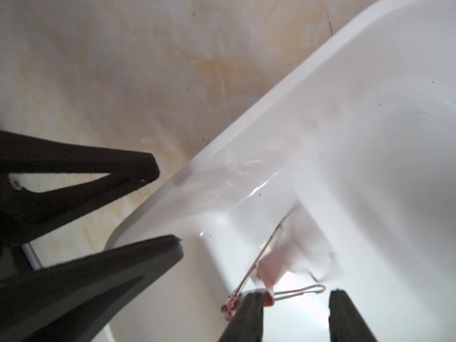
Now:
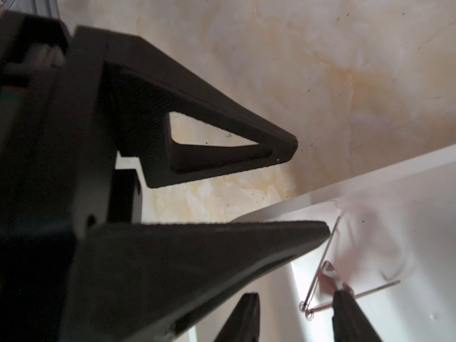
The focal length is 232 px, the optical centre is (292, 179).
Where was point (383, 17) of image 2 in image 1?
[230, 2]
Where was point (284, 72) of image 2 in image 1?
[163, 78]
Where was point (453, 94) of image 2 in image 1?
[301, 57]
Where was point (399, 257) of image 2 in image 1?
[294, 216]
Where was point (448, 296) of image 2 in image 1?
[337, 236]
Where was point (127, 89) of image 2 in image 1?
moved
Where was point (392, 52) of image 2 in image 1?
[245, 32]
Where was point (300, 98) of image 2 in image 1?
[183, 98]
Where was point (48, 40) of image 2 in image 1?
moved
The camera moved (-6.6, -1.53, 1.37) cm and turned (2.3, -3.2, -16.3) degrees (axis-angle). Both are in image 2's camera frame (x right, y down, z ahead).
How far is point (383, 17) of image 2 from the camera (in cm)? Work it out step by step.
Same point in image 1: (230, 2)
Lens distortion: small, but non-square pixels can throw off triangulation
Estimated depth ≈ 16.5 cm
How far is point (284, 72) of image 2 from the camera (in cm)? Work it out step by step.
Same point in image 1: (163, 78)
Lens distortion: small, but non-square pixels can throw off triangulation
Estimated depth ≈ 18.9 cm
